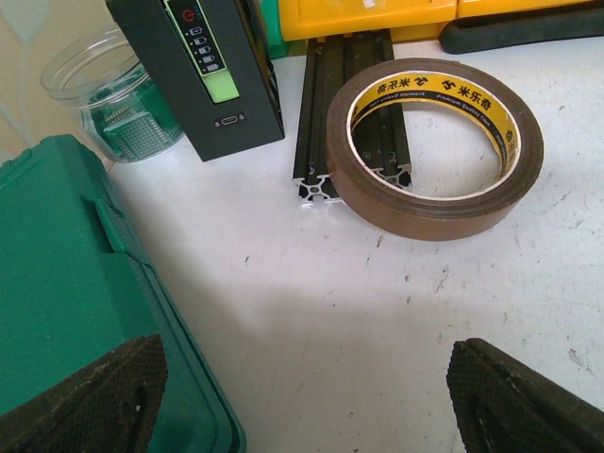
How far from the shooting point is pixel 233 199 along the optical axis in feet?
0.73

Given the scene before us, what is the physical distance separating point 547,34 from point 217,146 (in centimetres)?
22.4

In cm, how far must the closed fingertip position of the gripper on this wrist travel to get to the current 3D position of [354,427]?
5.9

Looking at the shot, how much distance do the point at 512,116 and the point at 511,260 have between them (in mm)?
69

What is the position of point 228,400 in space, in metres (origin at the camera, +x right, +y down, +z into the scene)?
(-0.033, 0.071, 0.153)

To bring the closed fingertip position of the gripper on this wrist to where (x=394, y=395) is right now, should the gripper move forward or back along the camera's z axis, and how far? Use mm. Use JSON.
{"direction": "forward", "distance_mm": 44}

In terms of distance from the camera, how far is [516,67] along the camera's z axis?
0.23 metres

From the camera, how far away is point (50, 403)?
0.203 ft

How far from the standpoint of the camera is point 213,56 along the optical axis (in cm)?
19.4

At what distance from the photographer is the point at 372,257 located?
0.18 m

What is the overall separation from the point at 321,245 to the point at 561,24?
0.680 ft

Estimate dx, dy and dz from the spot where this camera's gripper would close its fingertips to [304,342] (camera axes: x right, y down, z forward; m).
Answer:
(-0.002, 0.015, 0.065)

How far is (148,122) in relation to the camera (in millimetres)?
250

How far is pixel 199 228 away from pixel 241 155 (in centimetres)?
6.1

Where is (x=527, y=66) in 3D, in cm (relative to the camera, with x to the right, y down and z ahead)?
(13.9, -10.4, 23.1)

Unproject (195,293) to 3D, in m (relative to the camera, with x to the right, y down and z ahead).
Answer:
(-0.058, 0.032, 0.189)

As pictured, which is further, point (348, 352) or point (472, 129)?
point (472, 129)

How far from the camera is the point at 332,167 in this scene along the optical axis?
0.561ft

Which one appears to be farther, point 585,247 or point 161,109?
point 161,109

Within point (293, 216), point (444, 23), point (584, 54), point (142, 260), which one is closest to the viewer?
point (142, 260)

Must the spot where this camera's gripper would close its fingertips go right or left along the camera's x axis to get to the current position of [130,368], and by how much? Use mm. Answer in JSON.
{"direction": "left", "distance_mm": 38}

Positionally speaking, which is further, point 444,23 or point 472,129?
point 444,23

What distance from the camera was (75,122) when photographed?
0.814 ft

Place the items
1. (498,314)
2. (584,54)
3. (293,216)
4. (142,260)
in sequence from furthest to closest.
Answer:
(584,54), (293,216), (142,260), (498,314)

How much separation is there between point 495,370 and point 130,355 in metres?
0.08

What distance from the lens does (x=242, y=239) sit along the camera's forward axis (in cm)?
20.3
